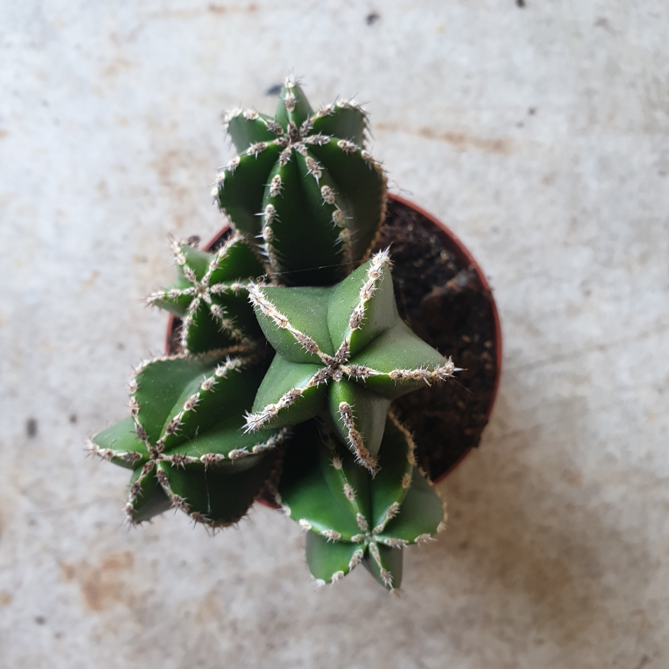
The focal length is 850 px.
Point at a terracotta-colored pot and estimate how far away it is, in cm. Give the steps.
Location: (462, 260)
Endpoints: (170, 316), (494, 303)
Span in the image = √((494 - 170)² + (316 - 303)²) = 324 px
Physical span ≈ 10.9 cm
Depth = focal length · physical span / span in the image = 850 · 10.9 / 324 = 28.6 cm
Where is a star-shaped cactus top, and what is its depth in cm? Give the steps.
Location: (340, 356)
Endpoints: (274, 358), (449, 360)
Span in the image = √((449 - 274)² + (360 - 358)²) = 175 px
Physical span ≈ 4.1 cm
Depth = focal length · physical span / span in the image = 850 · 4.1 / 175 = 19.9 cm
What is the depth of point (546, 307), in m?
0.328
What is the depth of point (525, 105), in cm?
33.7
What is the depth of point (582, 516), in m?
0.325
